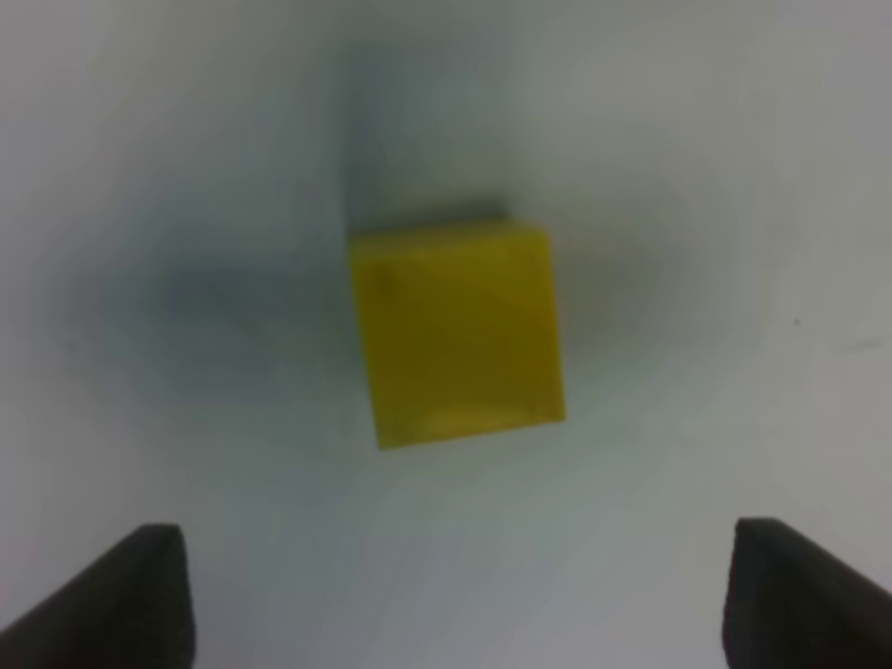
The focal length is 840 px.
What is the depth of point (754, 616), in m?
0.113
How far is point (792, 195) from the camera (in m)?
0.172
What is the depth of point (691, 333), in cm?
17.5
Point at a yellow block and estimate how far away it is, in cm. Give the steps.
Position in the image: (453, 298)
Opposite edges: (444, 226), (477, 432)
Apparent span = sqrt((477 - 444)^2 + (432 - 226)^2) = 209 px
True span: about 4.0 cm
Depth = focal length * true span / apparent span = 840 * 4.0 / 209 = 16.1 cm
